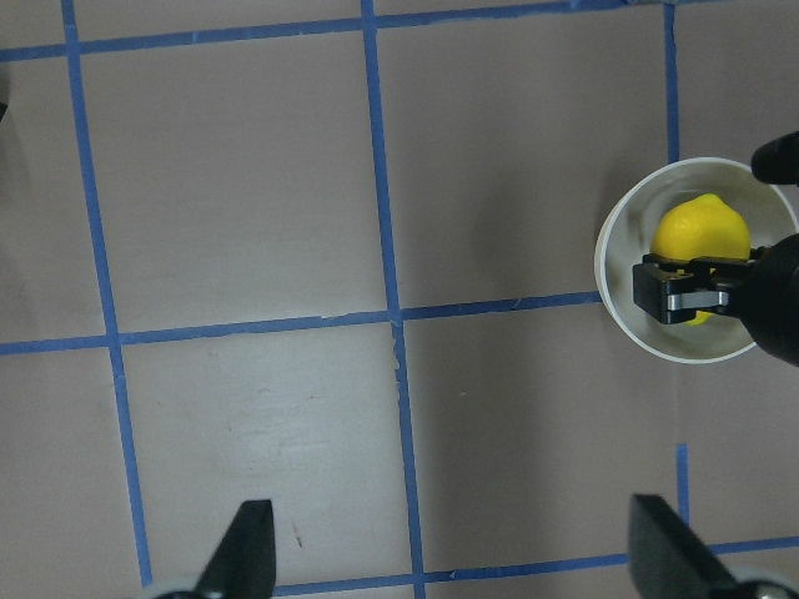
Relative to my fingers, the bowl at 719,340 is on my right.
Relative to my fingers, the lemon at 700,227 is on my right.
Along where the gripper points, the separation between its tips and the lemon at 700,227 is 26.5cm.
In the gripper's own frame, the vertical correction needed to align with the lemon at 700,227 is 8.3cm up.
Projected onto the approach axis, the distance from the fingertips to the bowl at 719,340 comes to 28.5cm.
